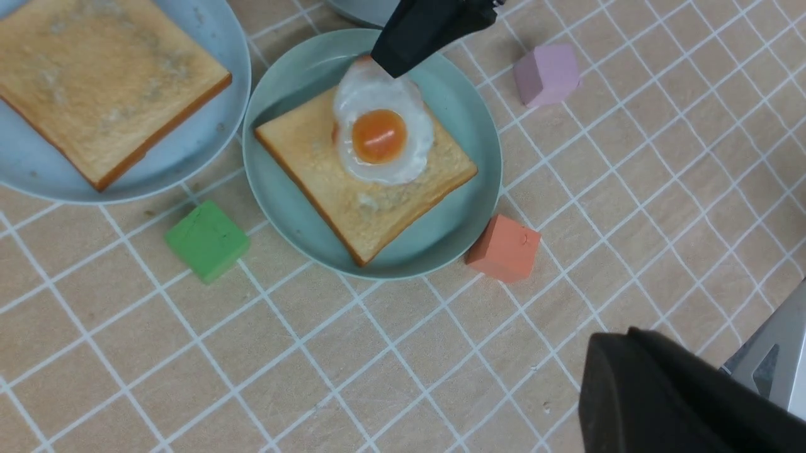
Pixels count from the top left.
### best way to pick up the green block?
Grip opposite sides, lift straight up.

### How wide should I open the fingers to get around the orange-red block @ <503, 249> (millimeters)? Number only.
42

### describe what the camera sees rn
Two plates with slices of toast, one topped with a fried egg, plus green, purple and orange-red blocks on a beige grid-patterned surface, with black gripper parts in view.

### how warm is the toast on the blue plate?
Can't tell its temperature from a photo.

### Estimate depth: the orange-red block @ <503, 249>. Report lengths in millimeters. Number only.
395

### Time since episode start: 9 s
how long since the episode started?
9 s

